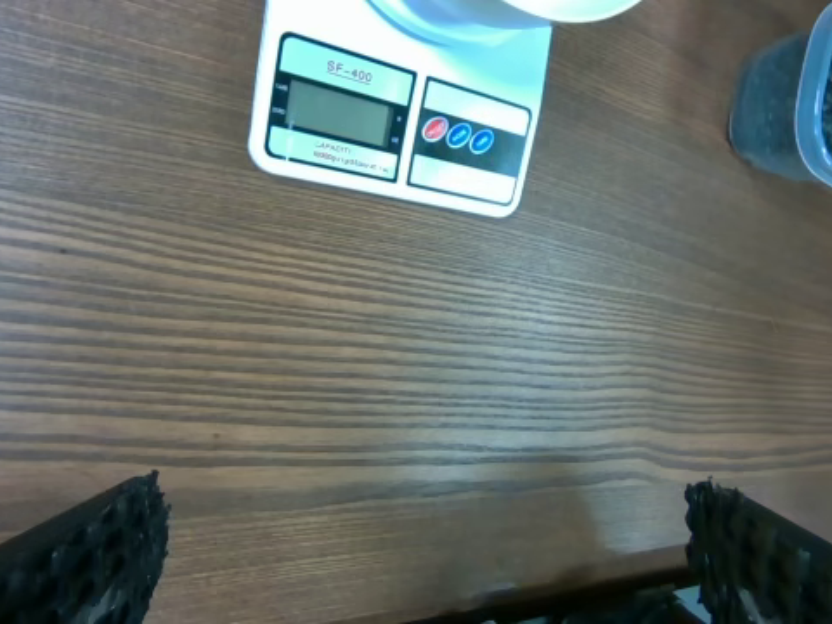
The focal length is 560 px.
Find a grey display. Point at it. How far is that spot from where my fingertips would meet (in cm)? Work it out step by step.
Where the fingertips would meet: pixel (433, 512), depth ~ 9.5 cm
Grey display: pixel (331, 113), depth ~ 26.6 cm
Forward = object depth - fingertip depth = 26.6 - 9.5 = 17.1 cm
Right of the fingertips ~ -5.0 cm
Down from the fingertips ~ -12.9 cm
Straight-line distance = sqrt(forward**2 + right**2 + down**2) = sqrt(17.1**2 + (-5.0)**2 + (-12.9)**2) = 22.0 cm
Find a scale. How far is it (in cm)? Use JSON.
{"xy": [397, 96], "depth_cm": 27.8}
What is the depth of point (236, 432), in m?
0.288
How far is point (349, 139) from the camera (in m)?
0.273
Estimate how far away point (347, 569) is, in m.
0.330
